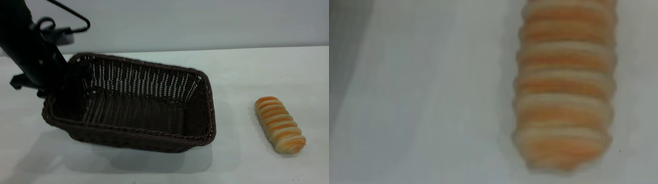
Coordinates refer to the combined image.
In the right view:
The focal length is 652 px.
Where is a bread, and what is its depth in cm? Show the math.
Pixel: (567, 60)
Edge pixels: (517, 59), (616, 66)
Apparent size = √((616 - 517)² + (66 - 59)²) = 99 px
True size ≈ 6.2 cm
Depth = focal length · true size / apparent size = 652 · 6.2 / 99 = 40.8 cm
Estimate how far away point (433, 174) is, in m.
0.432
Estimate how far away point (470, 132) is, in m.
0.438
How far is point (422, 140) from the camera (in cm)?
44.0
